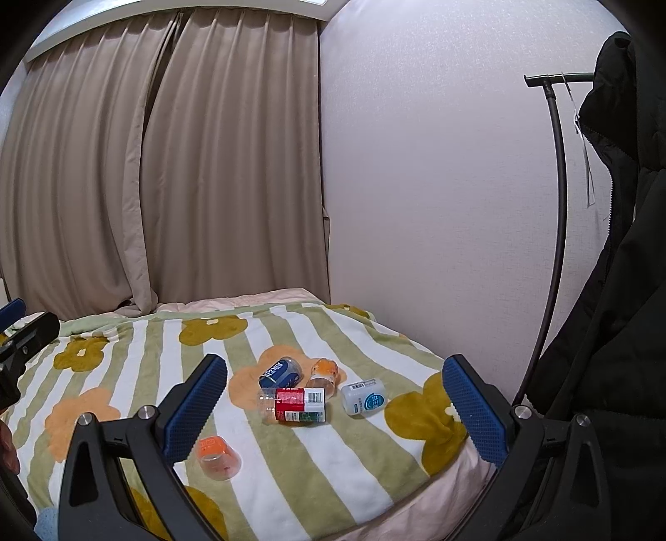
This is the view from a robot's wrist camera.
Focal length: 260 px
For this image, determine the depth of the point at (201, 390). I need it in centimetres. Tell me briefly.
=> 8.5cm from the camera.
Give me the range from the camera to the cup @ (217, 457). I need it in centimetres. Tell me briefly.
=> 29.5cm, roughly.
Tell me the distance from the viewpoint to the red bottle @ (296, 405). I need it in centimetres. Tell me briefly.
=> 40.8cm, roughly.
